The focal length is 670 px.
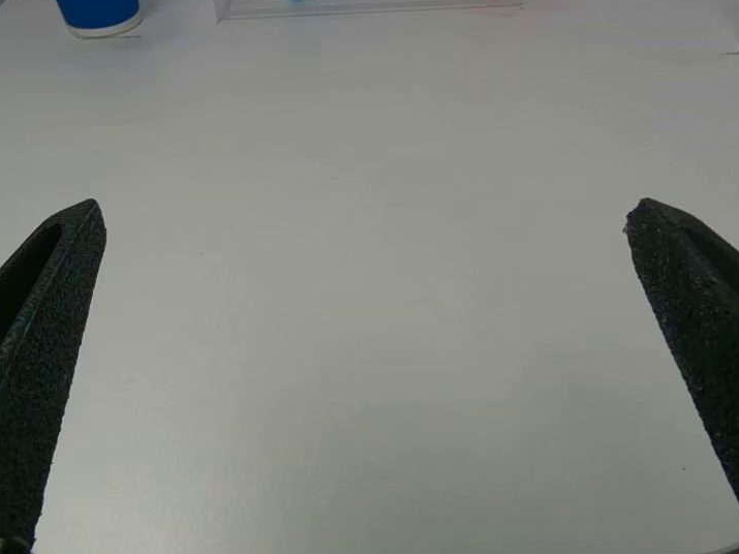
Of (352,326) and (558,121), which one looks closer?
(352,326)

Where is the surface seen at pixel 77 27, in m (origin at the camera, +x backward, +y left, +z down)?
(-0.485, 0.225, -0.192)

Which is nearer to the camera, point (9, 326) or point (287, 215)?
point (9, 326)

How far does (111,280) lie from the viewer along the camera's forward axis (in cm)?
30.0

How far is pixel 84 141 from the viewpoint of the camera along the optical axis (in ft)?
1.27

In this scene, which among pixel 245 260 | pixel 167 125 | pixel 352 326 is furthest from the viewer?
pixel 167 125

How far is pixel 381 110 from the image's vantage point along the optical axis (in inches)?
16.07

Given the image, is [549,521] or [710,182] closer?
[549,521]

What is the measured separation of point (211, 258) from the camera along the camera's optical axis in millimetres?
311

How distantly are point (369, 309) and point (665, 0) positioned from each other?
40.7 cm

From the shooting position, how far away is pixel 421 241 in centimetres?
32.1

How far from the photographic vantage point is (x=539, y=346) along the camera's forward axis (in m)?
0.28

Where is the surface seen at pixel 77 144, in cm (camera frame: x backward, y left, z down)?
(-38.4, 17.6, -8.0)

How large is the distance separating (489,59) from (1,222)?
32.4 centimetres

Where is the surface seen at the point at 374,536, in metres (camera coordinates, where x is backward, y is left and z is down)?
(-0.219, -0.001, 0.083)

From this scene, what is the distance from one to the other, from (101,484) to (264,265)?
0.12 meters

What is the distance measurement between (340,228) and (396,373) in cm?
9.1

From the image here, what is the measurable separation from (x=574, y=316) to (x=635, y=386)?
38mm

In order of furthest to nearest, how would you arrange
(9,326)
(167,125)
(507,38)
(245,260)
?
(507,38) → (167,125) → (245,260) → (9,326)

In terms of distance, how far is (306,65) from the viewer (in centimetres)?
45.4

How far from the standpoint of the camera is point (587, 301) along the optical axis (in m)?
0.29

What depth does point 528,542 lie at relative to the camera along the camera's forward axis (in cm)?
21.9

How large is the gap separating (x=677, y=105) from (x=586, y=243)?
151 mm
